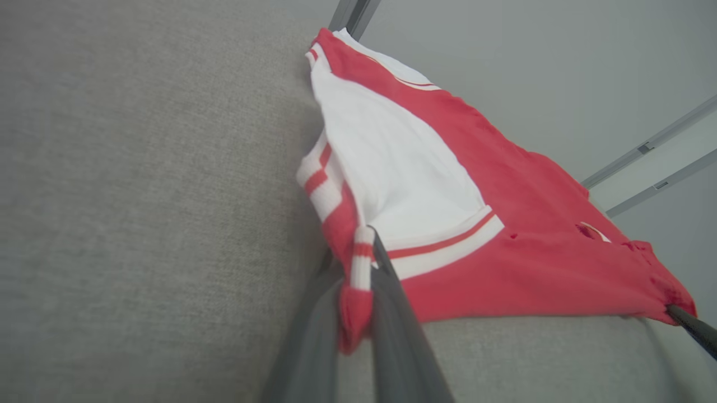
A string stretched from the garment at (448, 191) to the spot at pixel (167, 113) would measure 0.135 m.
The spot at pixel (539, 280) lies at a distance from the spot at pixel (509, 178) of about 0.101 m.
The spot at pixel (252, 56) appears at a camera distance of 0.162 m.
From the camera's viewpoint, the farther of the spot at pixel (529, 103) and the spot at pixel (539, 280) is the spot at pixel (529, 103).
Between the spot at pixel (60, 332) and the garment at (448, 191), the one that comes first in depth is the spot at pixel (60, 332).
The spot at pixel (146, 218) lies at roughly 0.084 m from the camera.
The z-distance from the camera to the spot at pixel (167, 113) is 0.107 m.
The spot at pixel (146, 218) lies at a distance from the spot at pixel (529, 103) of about 0.835 m.
